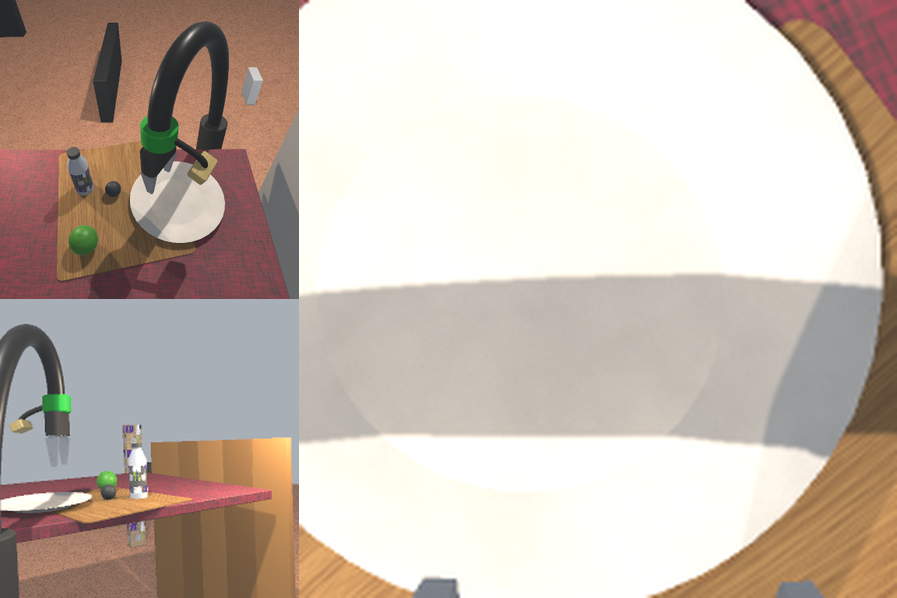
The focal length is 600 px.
the plate at pixel (x=532, y=268) observed depth = 0.198 metres.
point (x=744, y=509) depth = 0.210 metres.
point (x=567, y=310) z distance from camera = 0.201 metres.
est. distance the plate at pixel (x=532, y=268) to point (x=567, y=310) = 0.018 metres.
farther from viewpoint point (x=483, y=165) vs point (x=516, y=567) = Point (x=516, y=567).
